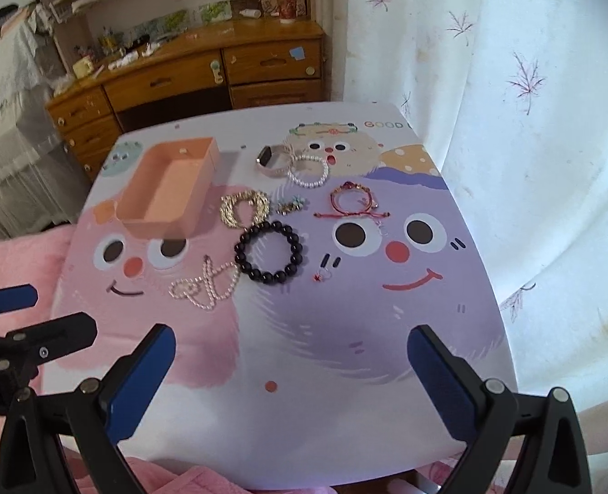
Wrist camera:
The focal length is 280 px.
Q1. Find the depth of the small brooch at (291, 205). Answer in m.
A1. 0.389 m.

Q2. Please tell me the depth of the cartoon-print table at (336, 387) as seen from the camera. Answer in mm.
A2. 263 mm.

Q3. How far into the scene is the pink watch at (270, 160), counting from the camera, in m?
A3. 0.446 m.

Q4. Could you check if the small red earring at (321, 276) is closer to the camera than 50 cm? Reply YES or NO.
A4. YES.

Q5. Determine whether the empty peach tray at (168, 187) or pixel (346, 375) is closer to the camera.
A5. Pixel (346, 375).

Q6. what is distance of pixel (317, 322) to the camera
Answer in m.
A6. 0.302 m.

